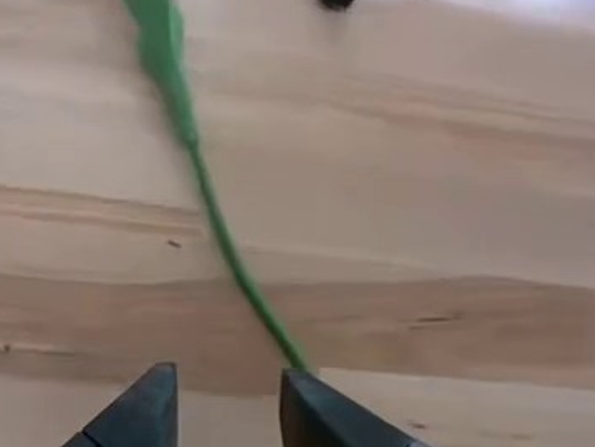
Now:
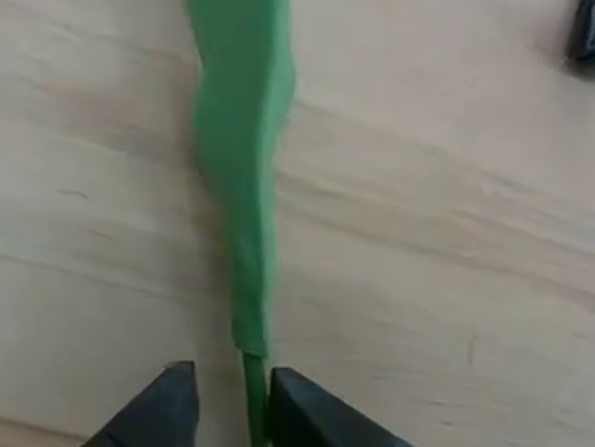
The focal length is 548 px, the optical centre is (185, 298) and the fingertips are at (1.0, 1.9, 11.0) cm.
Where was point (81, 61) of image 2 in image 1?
[75, 30]
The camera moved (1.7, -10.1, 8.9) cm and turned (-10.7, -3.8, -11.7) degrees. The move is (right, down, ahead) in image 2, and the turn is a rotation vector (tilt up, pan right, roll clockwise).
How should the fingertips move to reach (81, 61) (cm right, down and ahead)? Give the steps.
Same point in image 1: (75, 30)
Lens distortion: small
Corrected for the turn = (75, 30) rotated by (10.7, 3.8, 11.7) degrees = (175, -124)
Parallax in y = -124 - 61 = -185 px
Pixels from centre = -124 - 298 = -422 px
Depth = (focal length * move down - pixels from centre * move ahead) / parallax = (548 * (-10.1) - (-422) * 8.9) / (-185) = (-5534.8 - (-3755.8)) / (-185) = -1779 / (-185) = 9.6 cm
Right of the camera = (x - centre x) * depth / focal length = (81 - 185) * 9.6 / 548 = -1.8 cm
Down from the camera = (y - centre y) * depth / focal length = (61 - 298) * 9.6 / 548 = -4.2 cm
Offset = (right, down, depth) - fingertips = (-1.8, -4.2, 9.6) - (1.0, 1.9, 11.0) = (-2.8, -6.1, -1.4) cm
Between the fingers? no
